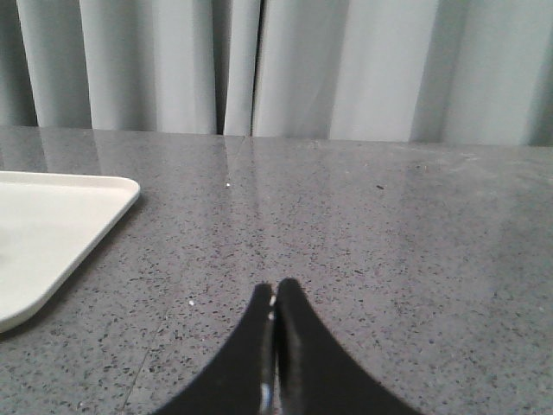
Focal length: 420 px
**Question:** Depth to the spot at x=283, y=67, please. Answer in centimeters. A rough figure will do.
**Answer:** around 60 centimeters

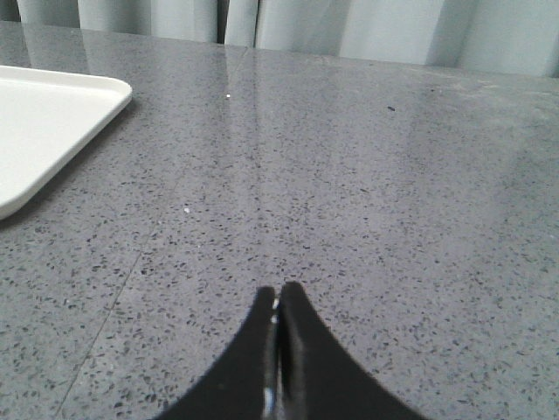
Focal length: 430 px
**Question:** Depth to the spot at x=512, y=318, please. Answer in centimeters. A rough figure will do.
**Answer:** around 20 centimeters

